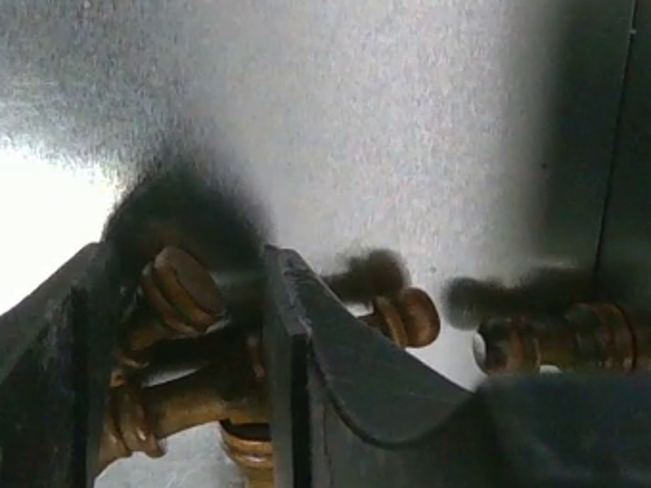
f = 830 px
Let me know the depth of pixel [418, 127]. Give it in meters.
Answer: Looks like 0.156 m.
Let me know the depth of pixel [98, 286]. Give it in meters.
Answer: It's about 0.135 m away.
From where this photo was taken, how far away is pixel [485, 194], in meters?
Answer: Maybe 0.165 m.
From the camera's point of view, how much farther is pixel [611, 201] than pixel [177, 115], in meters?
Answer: Something like 0.024 m.
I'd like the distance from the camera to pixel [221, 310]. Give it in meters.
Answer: Pixel [221, 310] sits about 0.143 m away.
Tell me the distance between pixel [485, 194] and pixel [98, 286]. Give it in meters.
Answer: I get 0.076 m.
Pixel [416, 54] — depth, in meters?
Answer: Pixel [416, 54] sits about 0.151 m away.
